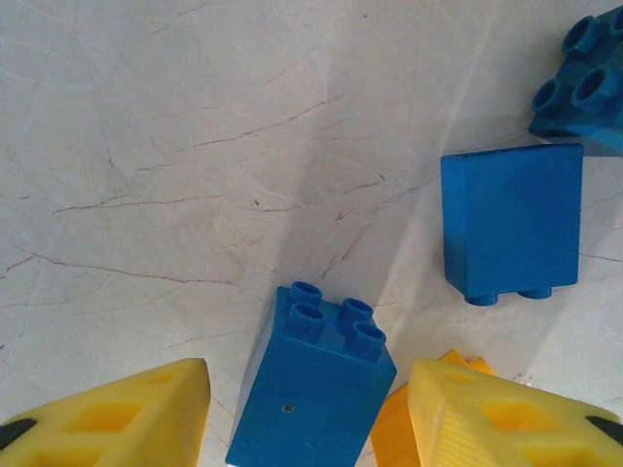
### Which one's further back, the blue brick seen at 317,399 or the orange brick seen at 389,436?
The orange brick

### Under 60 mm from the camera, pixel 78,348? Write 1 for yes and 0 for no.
0

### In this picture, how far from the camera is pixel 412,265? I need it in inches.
4.6 in

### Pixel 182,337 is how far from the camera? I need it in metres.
0.121 m

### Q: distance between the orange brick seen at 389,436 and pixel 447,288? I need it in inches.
1.9 in

